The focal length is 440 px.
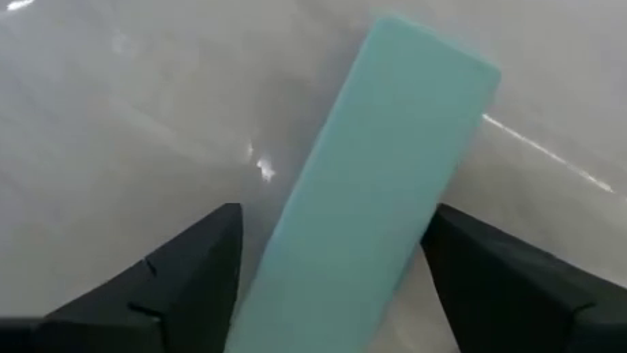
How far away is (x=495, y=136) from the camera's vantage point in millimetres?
102

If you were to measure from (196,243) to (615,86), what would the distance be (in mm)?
98

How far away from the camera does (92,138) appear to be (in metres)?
0.104

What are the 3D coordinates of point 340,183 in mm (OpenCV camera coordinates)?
(5, 1, 90)

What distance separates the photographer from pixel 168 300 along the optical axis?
0.062m

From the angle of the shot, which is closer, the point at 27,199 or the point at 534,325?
the point at 534,325

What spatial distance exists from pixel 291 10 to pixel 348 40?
15mm

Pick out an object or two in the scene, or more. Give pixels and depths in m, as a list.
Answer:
- long teal block (380, 195): 0.090 m

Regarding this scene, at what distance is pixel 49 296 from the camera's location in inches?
4.29

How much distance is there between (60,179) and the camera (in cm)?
10.6

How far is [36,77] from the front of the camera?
103 millimetres

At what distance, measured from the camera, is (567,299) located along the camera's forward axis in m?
0.065

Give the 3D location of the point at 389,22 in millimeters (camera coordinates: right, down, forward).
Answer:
(15, -30, 86)

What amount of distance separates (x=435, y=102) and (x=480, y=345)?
0.047 meters

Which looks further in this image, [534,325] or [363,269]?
[363,269]

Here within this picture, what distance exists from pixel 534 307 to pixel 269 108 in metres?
0.066

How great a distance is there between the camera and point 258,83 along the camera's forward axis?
10.2 centimetres
